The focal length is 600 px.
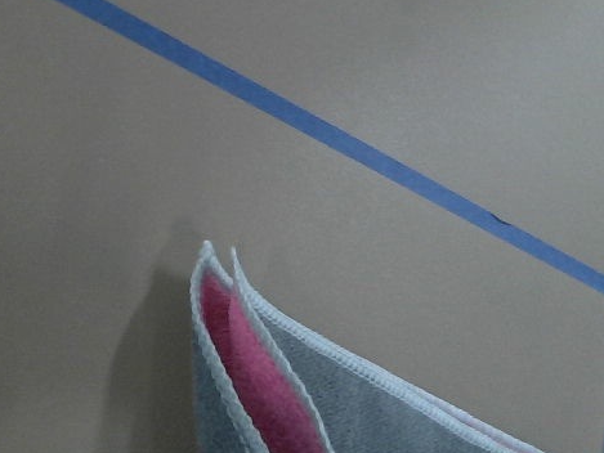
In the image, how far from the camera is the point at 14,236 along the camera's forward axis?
19.8cm

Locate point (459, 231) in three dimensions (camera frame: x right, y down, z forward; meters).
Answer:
(0.074, 0.002, 0.283)

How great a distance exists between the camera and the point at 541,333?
0.965ft

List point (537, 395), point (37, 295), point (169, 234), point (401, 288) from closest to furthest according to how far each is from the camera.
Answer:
point (37, 295)
point (169, 234)
point (401, 288)
point (537, 395)

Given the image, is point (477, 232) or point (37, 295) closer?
point (37, 295)

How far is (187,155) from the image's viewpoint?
23.1cm

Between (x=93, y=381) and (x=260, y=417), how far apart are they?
58 mm

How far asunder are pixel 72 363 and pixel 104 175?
67 millimetres

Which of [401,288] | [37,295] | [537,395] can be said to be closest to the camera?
[37,295]

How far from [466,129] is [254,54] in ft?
0.375

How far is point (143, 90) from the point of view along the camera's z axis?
22.8 cm

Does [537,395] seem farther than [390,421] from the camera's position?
Yes

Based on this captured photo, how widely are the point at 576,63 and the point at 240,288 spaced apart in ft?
0.815

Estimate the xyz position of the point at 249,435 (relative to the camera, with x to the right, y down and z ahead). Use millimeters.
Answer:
(-17, 67, 189)

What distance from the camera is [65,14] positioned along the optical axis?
220mm

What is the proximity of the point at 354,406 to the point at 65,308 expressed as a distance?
0.113 m

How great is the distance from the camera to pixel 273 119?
251 mm

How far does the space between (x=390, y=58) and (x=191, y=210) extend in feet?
0.415

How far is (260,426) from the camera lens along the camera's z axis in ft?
0.635

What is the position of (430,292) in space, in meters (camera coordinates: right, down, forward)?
(0.058, 0.030, 0.269)

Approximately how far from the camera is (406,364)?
25.6 cm

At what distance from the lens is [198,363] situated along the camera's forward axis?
0.695 ft

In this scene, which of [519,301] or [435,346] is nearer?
[435,346]
